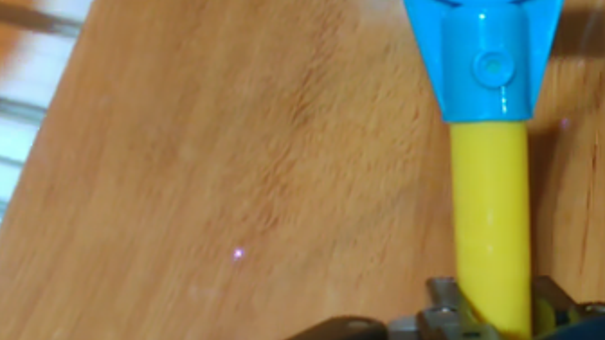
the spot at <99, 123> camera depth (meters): 0.367
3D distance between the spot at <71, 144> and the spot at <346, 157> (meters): 0.121
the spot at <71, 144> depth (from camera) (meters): 0.365
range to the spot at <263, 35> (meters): 0.370
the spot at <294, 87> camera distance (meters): 0.360
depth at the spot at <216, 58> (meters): 0.369
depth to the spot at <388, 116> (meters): 0.350
